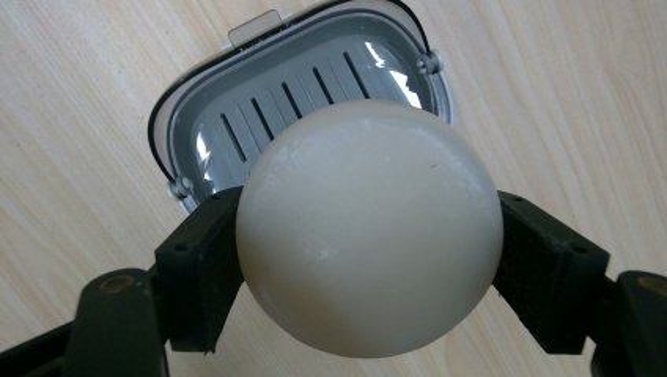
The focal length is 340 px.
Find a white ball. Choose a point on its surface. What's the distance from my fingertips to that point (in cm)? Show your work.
Where the fingertips would meet: at (359, 214), depth ≈ 11.2 cm
White ball: at (368, 220), depth ≈ 7.5 cm
Ahead = object depth - fingertip depth = 7.5 - 11.2 = -3.7 cm
Right of the fingertips ≈ -0.1 cm
Down from the fingertips ≈ -0.1 cm
Straight-line distance = √(ahead² + right² + down²) = √((-3.7)² + (-0.1)² + (-0.1)²) = 3.7 cm
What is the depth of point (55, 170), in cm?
18.6
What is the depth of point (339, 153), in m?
0.074
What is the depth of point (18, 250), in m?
0.193
